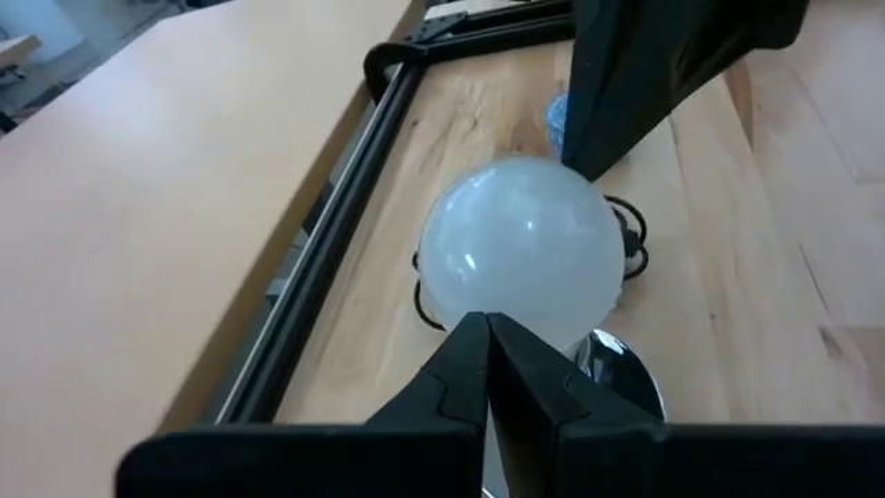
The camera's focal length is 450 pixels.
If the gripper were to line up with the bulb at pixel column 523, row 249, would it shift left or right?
Right.

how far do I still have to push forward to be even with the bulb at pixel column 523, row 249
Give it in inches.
0.7 inches.

